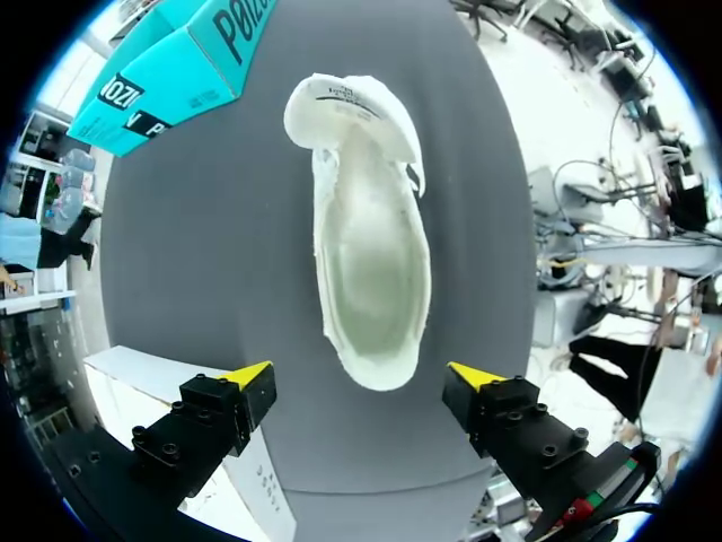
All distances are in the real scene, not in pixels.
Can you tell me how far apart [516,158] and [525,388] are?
305 mm

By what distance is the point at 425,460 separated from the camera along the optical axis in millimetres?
259

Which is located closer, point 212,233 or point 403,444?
point 212,233

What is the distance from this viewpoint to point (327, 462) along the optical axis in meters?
0.26

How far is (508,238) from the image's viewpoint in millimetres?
246

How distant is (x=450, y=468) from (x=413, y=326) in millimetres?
295

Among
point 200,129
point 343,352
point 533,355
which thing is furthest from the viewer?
point 533,355

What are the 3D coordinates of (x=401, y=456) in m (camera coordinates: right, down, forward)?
(0.052, 0.246, 0.257)

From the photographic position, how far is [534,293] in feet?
0.82

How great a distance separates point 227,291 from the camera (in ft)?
0.78

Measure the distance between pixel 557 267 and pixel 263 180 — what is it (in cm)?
111.5

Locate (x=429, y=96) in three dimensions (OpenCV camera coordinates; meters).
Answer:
(0.085, -0.233, 0.233)

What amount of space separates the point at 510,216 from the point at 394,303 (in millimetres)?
196

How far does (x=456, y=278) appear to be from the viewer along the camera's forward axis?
0.805ft

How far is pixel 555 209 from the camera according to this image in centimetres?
70.8

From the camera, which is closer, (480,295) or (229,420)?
(229,420)

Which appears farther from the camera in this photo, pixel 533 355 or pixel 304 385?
pixel 533 355

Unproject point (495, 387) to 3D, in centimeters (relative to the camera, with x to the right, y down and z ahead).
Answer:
(4.7, 3.9, 6.9)

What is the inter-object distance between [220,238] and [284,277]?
92mm

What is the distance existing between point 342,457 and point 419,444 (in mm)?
105

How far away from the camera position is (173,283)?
235 millimetres

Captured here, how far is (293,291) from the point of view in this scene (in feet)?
0.79

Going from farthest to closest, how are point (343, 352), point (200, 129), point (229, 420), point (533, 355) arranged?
point (533, 355) > point (200, 129) > point (343, 352) > point (229, 420)
